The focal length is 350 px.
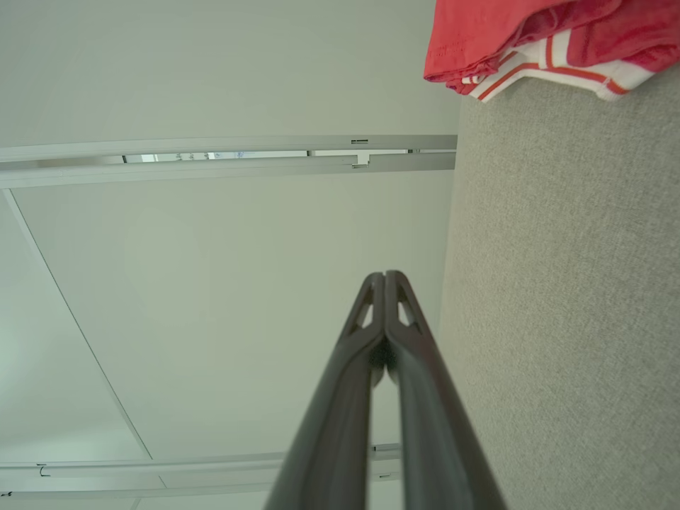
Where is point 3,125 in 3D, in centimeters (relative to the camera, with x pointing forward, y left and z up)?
(73.1, 68.0, 26.2)

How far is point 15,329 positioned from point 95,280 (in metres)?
0.32

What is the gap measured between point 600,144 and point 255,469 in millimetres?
1448

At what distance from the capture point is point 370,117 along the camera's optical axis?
2.332 feet

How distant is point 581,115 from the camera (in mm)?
179

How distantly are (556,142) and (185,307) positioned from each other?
3.036 feet

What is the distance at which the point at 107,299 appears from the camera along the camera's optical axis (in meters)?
0.93

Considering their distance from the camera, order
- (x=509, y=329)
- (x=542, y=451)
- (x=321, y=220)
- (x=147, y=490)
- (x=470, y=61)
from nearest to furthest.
(x=470, y=61) < (x=542, y=451) < (x=509, y=329) < (x=321, y=220) < (x=147, y=490)

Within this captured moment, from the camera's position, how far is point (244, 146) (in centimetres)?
73.6

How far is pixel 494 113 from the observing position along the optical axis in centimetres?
29.1

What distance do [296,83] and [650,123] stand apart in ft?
2.14

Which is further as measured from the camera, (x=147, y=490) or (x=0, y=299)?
(x=147, y=490)

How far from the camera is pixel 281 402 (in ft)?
3.62

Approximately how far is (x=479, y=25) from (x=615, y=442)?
24.7 cm

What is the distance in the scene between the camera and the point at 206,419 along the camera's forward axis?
114.1cm

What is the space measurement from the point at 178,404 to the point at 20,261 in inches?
22.41

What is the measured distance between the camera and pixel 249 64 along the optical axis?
670mm

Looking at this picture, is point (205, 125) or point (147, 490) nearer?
point (205, 125)

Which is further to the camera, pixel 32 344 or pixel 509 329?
pixel 32 344

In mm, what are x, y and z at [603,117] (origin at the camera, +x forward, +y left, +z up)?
(163, -134, 70)

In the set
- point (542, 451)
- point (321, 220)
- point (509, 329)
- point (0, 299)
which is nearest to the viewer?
point (542, 451)

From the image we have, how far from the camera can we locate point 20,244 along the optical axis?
2.816 feet

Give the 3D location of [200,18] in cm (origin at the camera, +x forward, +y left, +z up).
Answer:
(63.5, 24.9, 42.4)
